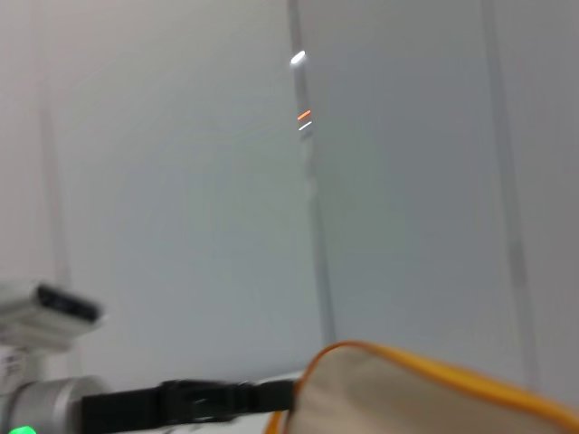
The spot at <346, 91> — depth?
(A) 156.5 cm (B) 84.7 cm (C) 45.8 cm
B
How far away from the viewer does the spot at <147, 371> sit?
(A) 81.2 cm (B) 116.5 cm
A
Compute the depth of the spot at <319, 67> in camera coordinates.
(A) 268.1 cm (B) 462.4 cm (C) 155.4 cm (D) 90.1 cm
D
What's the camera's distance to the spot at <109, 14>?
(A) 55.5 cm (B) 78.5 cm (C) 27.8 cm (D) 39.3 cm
B
